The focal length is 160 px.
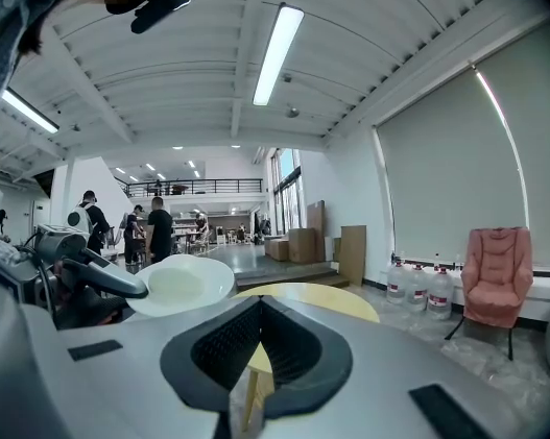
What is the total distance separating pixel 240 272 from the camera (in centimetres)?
262.3

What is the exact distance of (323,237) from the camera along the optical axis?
3.109m

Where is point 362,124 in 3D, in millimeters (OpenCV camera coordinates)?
(1445, -1532, 2215)

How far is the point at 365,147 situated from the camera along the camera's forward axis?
2.229 metres

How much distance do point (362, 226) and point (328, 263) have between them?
1.040 m

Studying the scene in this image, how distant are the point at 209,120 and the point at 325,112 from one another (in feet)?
6.240

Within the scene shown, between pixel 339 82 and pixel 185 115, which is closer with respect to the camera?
pixel 339 82

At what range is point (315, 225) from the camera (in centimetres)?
328.8

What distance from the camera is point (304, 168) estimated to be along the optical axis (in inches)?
162.53

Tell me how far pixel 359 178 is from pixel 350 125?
918 millimetres

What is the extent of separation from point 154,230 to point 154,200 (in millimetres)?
483

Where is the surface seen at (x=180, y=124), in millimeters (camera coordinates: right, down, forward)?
(-1557, -1607, 2150)

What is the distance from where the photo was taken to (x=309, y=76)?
5.119ft

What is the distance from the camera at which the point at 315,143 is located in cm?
305.9

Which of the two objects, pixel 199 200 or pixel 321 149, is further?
pixel 199 200

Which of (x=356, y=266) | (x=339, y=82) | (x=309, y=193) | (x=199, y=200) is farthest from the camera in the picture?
(x=199, y=200)

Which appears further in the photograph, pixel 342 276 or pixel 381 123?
pixel 342 276

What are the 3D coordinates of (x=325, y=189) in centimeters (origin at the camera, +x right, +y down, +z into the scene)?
(108.0, -64.9, 333.5)

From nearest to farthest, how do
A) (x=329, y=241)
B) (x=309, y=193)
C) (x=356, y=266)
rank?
(x=356, y=266) < (x=329, y=241) < (x=309, y=193)

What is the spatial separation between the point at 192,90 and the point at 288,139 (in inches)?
73.09

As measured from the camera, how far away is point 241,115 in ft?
7.281

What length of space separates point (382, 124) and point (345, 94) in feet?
2.370

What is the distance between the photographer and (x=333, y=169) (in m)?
3.033
